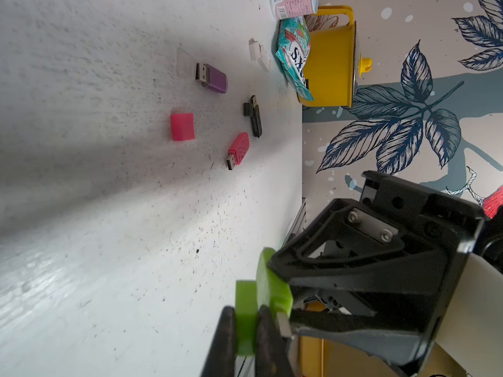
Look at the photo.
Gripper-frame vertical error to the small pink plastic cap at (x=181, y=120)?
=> 3.9 cm up
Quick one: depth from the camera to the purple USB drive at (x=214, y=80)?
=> 21.8 cm
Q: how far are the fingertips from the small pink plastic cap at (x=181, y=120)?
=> 12.5 cm
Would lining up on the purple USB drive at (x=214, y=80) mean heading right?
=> No
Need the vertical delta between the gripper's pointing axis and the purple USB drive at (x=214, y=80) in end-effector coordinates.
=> 5.6 cm up
